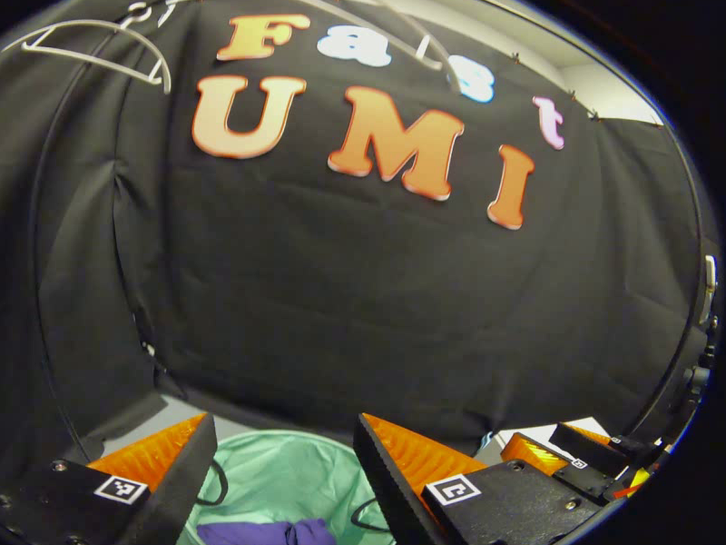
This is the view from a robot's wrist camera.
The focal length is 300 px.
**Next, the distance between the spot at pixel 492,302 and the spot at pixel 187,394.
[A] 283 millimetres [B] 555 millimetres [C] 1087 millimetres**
[C] 1087 millimetres

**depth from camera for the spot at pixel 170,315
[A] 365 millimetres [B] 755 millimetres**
[B] 755 millimetres

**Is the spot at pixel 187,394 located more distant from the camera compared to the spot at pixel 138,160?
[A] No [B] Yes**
[B] Yes

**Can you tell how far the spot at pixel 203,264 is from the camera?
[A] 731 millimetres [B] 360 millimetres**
[A] 731 millimetres

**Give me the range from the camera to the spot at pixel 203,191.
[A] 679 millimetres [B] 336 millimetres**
[A] 679 millimetres

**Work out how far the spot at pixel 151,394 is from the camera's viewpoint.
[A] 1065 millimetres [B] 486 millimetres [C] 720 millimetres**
[C] 720 millimetres

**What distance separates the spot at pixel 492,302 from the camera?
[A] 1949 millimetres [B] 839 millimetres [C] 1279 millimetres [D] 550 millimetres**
[B] 839 millimetres

